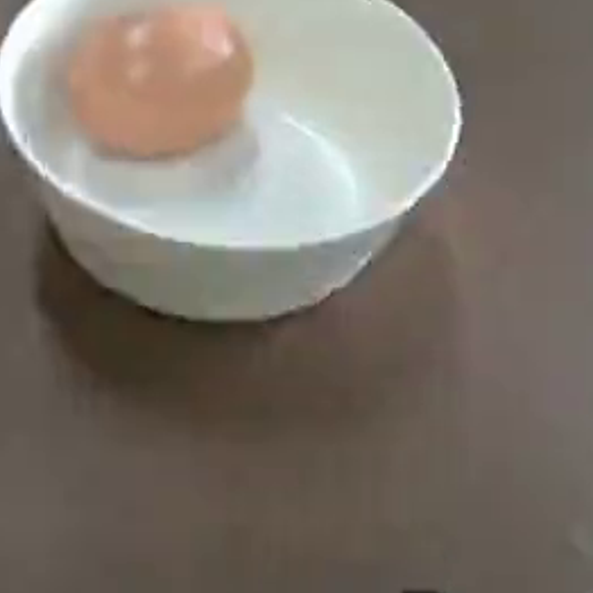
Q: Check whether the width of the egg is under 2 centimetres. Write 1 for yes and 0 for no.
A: 0
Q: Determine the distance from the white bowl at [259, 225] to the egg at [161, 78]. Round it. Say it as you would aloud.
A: five centimetres
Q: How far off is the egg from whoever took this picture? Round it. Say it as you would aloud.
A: twenty-five centimetres
